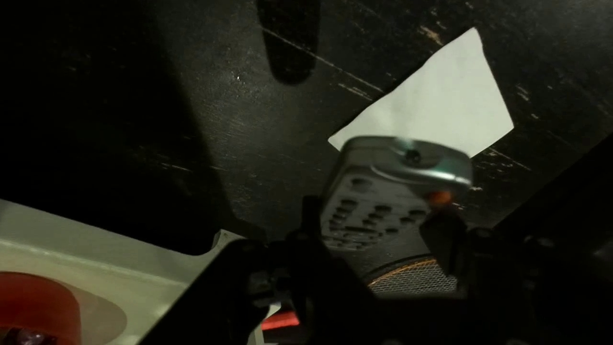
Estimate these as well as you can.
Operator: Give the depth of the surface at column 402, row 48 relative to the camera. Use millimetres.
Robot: 310 mm
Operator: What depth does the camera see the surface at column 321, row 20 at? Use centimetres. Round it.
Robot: 28 cm
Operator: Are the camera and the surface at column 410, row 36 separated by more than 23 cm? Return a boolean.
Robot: True
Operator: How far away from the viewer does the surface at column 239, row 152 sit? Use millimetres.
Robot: 354 mm
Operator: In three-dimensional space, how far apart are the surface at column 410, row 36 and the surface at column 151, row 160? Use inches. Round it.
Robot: 10 in
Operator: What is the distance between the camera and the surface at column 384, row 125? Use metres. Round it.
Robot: 0.36 m
